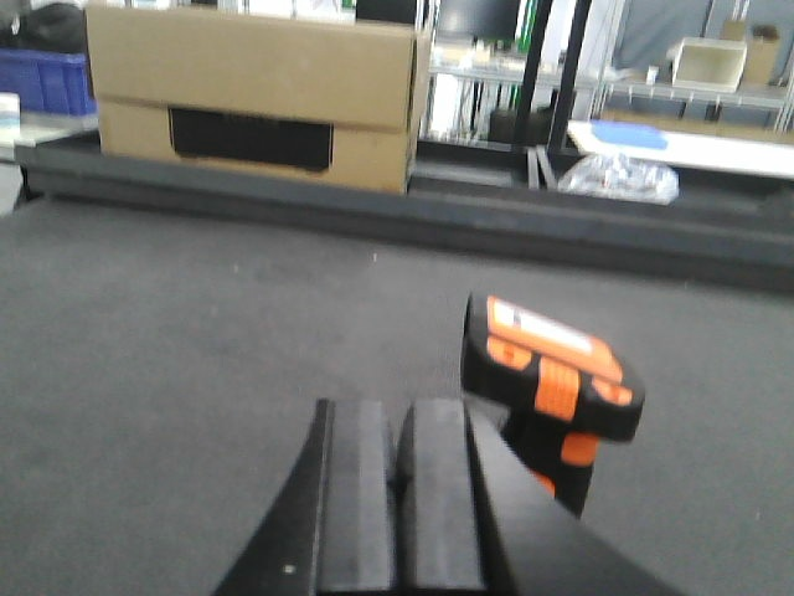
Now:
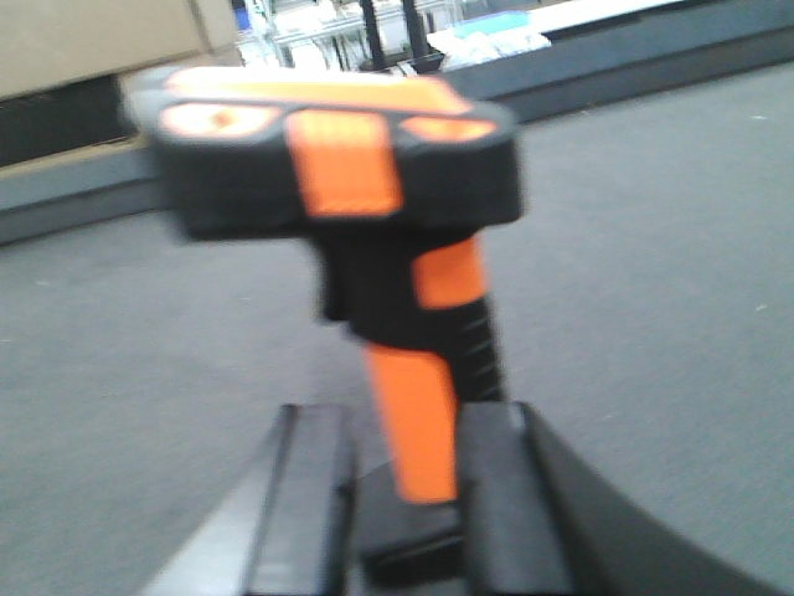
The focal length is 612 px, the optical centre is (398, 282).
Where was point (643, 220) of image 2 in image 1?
[699, 409]
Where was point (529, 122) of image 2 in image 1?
[637, 273]
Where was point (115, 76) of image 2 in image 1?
[333, 127]
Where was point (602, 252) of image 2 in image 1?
[660, 424]
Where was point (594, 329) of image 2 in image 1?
[637, 483]
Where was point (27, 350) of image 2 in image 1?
[230, 327]
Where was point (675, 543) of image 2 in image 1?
on the gripper
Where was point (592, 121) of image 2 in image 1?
[689, 296]
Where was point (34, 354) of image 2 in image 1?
[235, 332]
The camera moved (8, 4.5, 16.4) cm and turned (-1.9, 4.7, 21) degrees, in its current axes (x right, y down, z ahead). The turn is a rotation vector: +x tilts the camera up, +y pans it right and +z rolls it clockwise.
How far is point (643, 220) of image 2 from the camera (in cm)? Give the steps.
Match in image 1: (699, 409)
Lens distortion: small
Without the rotation = (699, 409) rotated by (1.9, -4.7, -21) degrees = (660, 282)
Disparity in y = 282 - 220 = 62 px
Pixels from centre = 282 - 282 = 0 px
Depth = (focal length * move down - pixels from centre * move ahead) / disparity = (612 * 4.5 - 0 * 16.4) / 62 = (2754 - 0) / 62 = 2754 / 62 = 44.4 cm
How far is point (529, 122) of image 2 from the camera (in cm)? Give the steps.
Match in image 1: (637, 273)
Lens distortion: small
Without the rotation = (637, 273) rotated by (1.9, -4.7, -21) degrees = (560, 180)
Disparity in y = 180 - 122 = 58 px
Pixels from centre = 180 - 282 = -102 px
Depth = (focal length * move down - pixels from centre * move ahead) / disparity = (612 * 4.5 - (-102) * 16.4) / 58 = (2754 - (-1672.8)) / 58 = 4426.8 / 58 = 76.3 cm
